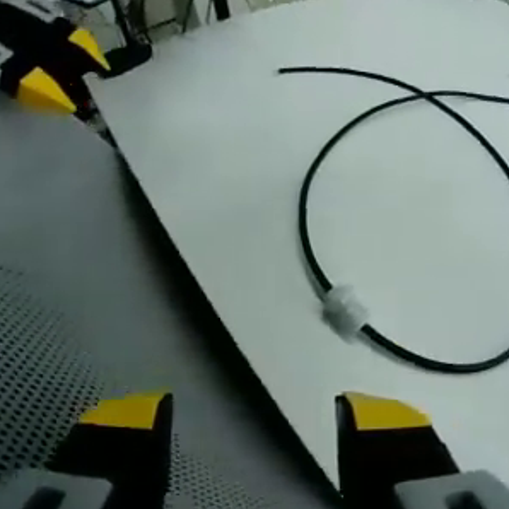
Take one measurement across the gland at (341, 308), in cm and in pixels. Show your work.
Actual size ≈ 3.4 cm
Edge pixels: (328, 292), (360, 330)
Apparent size = sqrt((360 - 328)^2 + (330 - 292)^2) = 50 px
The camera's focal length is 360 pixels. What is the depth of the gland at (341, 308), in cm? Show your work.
Depth = focal length * actual size / apparent size = 360 * 3.4 / 50 = 24.5 cm
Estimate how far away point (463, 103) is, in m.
0.396
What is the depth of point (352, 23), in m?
0.575
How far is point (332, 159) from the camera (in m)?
0.344
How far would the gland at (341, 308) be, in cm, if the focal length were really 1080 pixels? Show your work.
Depth = focal length * actual size / apparent size = 1080 * 3.4 / 50 = 73.4 cm
